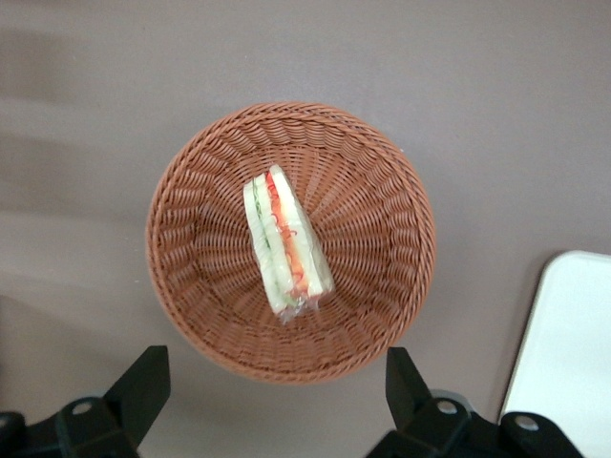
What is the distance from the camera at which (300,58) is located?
1.278ft

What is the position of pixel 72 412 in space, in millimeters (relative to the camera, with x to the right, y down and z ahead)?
(-65, 49, 101)

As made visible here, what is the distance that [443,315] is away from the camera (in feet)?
1.44

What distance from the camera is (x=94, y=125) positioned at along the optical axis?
40.7 centimetres

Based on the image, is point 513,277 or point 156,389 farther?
point 513,277

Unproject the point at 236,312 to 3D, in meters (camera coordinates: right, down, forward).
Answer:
(-0.084, 0.092, 0.432)

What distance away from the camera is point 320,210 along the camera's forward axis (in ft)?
1.31

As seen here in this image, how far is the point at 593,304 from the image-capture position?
43.1 centimetres

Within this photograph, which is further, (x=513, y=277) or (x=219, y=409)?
(x=219, y=409)

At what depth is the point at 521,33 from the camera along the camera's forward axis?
380 mm

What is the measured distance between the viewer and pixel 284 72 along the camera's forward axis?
15.44 inches

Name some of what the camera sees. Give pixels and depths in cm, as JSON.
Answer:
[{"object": "basket", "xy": [211, 182], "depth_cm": 40.2}]

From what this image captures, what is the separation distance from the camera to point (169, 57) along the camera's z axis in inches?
15.43

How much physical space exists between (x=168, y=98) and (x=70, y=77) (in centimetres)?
10.8

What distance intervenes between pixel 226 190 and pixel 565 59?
38.2 centimetres

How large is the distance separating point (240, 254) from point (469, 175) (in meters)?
0.27

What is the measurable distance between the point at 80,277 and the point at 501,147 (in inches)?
19.95

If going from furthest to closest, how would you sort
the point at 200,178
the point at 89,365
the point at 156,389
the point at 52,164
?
the point at 89,365, the point at 52,164, the point at 200,178, the point at 156,389
